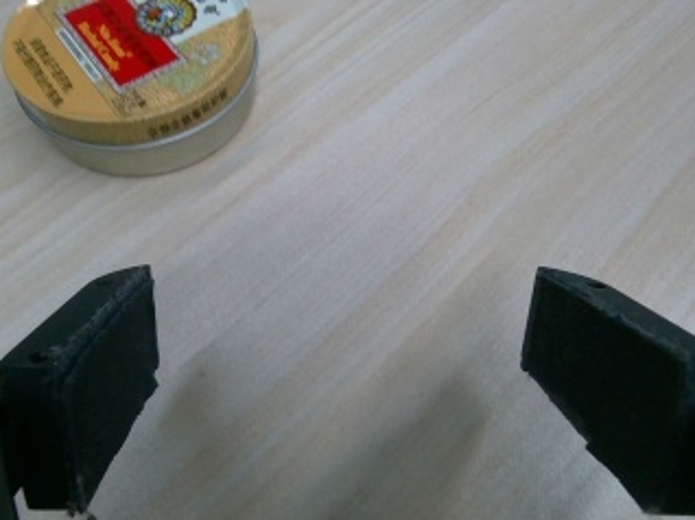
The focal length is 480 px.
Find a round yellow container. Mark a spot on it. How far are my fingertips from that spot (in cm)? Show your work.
Where the fingertips would meet: at (340, 294), depth ≈ 11.4 cm
Round yellow container: at (130, 71), depth ≈ 12.6 cm
Forward = object depth − fingertip depth = 12.6 − 11.4 = 1.2 cm
Right of the fingertips ≈ -5.5 cm
Down from the fingertips ≈ -5.9 cm
Distance = √(forward² + right² + down²) = √(1.2² + (-5.5)² + (-5.9)²) = 8.2 cm
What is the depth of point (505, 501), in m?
0.10
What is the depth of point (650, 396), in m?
0.07
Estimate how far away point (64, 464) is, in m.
0.06
